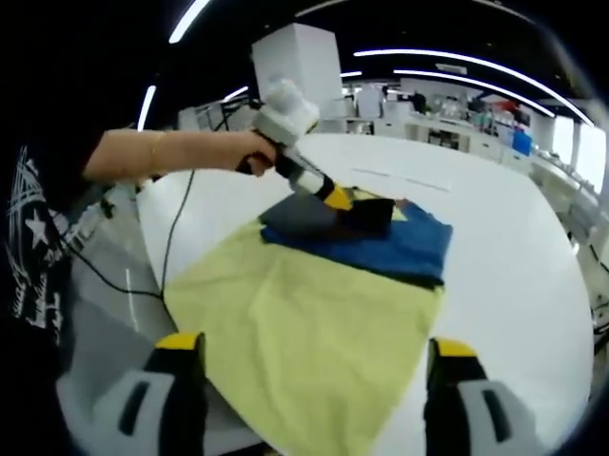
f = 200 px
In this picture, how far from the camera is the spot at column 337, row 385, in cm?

15.2

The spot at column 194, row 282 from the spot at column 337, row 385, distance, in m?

0.263

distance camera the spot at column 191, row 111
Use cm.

375.4

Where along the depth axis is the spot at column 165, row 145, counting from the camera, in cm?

19.9

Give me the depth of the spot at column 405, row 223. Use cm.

31.8

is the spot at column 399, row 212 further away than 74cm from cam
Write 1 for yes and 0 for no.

0

